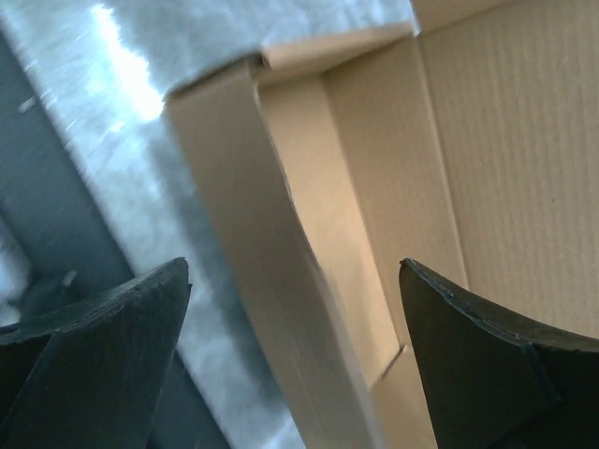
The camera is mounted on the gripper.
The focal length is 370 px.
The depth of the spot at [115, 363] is 9.3 cm.
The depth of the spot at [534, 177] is 14.2 cm.
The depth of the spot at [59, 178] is 13.2 cm.
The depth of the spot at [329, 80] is 18.4 cm.
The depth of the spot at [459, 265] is 17.8 cm.
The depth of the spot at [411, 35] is 15.0 cm.
